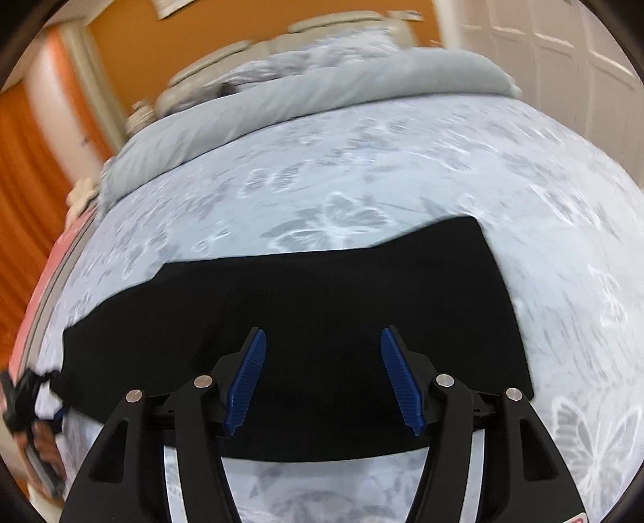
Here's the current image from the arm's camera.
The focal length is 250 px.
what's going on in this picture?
a gripper with blue-padded fingers is held over a black piece of fabric lying on a bed with pale patterned bedding, with another gripper and part of a hand at the left edge.
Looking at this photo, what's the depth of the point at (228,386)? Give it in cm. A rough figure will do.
8 cm
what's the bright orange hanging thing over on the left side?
looks like a curtain
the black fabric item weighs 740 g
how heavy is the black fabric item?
it weighs 740 g.
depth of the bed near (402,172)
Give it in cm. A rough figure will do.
32 cm
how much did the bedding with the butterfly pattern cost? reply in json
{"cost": null, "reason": "can't tell the price from the photo"}
